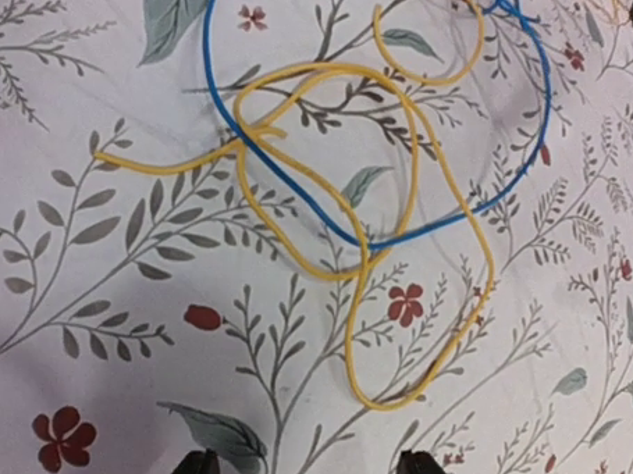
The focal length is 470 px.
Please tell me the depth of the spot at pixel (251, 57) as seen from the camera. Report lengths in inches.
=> About 5.4 in
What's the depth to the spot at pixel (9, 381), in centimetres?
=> About 9.4 cm
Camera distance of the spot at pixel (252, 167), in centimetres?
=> About 13.0 cm
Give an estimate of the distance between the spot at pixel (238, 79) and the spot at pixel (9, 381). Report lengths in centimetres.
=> About 10.3 cm
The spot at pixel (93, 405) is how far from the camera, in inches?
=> About 4.0 in
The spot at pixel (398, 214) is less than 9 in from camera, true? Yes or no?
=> Yes
